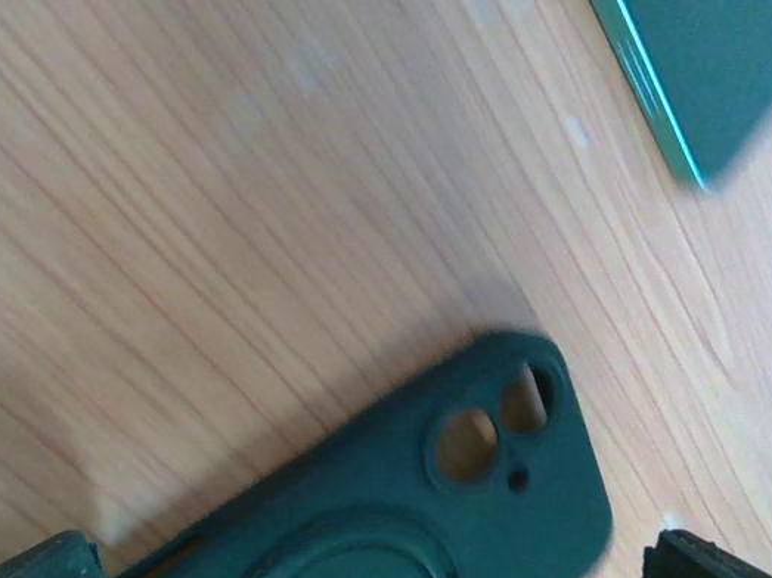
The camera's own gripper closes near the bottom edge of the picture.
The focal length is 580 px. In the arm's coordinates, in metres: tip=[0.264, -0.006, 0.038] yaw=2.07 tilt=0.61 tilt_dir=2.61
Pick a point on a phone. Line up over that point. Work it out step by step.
Phone: pixel (709, 65)
Going straight down, the gripper lands at: (320, 524)
Offset right in the image ≈ 0.120 m
Offset up in the image ≈ 0.105 m
Image right, in the arm's axes = (cos(yaw), sin(yaw)) = (cos(2.07), sin(2.07)) = (-0.479, 0.878)
Image up, in the arm's axes = (-sin(yaw), cos(yaw)) = (-0.878, -0.479)
Move = offset right × image right + offset up × image up = 0.120 × (-0.479, 0.878) + 0.105 × (-0.878, -0.479) = (-0.150, 0.055) m
New position = tip + move = (0.264, -0.006) + (-0.150, 0.055) = (0.114, 0.049) m
Length of the move = √((-0.150)² + 0.055²) = 0.160 m
Lined up to begin with (within 0.02 m)? 0.160 ≥ 0.02, so no
